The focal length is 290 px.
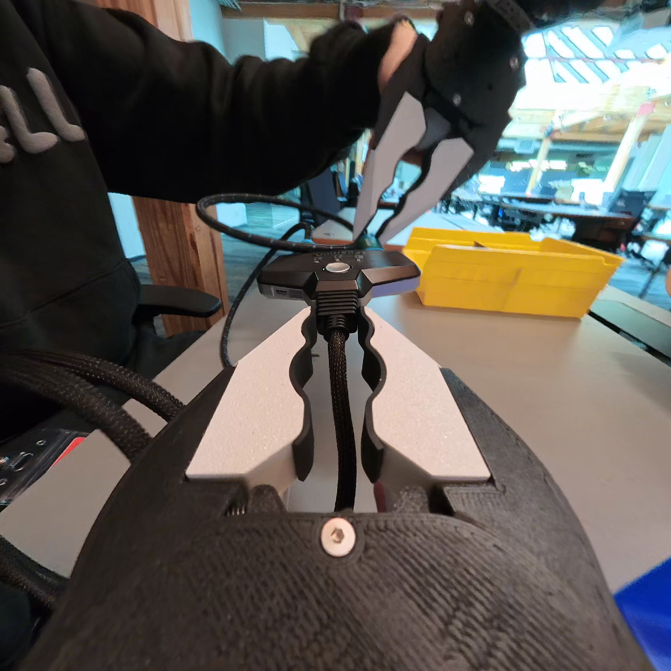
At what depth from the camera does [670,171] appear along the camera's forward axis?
4781mm

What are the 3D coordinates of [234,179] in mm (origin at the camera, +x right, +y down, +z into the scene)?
(-132, -205, 381)

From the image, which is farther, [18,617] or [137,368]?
[137,368]

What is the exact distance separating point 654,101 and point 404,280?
7.88m

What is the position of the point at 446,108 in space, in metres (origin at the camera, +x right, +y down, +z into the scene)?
(0.079, -0.162, 0.206)

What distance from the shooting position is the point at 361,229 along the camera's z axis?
23.4 cm

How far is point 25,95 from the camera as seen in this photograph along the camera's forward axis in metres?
0.26

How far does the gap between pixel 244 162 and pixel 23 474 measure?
37.8cm

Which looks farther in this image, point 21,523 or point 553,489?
point 21,523

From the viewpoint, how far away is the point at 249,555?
4.7cm

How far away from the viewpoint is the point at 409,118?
0.20m

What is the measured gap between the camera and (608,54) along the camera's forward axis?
4.33 meters

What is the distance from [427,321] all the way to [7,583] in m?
0.44

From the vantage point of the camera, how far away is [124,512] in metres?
0.06

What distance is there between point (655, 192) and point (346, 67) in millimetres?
4300

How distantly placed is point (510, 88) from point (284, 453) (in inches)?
10.72

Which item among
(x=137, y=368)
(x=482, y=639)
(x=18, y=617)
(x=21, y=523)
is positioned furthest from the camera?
(x=137, y=368)

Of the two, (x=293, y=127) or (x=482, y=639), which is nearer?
(x=482, y=639)

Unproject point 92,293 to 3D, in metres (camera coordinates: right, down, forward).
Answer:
(-0.267, -0.046, 0.321)

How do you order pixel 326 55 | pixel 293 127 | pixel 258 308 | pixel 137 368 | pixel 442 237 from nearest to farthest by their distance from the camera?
pixel 326 55
pixel 293 127
pixel 137 368
pixel 258 308
pixel 442 237

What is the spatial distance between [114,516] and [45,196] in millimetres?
365

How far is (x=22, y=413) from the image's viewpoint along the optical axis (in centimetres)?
27.2

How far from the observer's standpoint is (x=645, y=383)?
0.32 m
